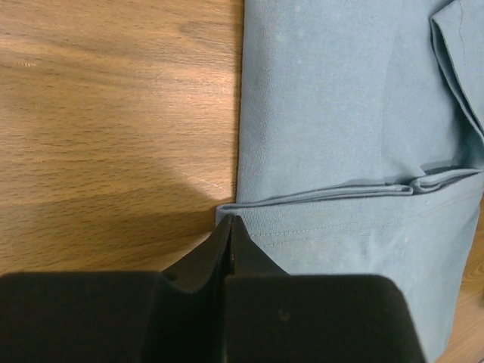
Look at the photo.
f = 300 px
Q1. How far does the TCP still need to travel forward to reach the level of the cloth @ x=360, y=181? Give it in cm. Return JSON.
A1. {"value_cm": 4.1}

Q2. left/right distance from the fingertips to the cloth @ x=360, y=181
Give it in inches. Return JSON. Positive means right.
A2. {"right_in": 3.2}

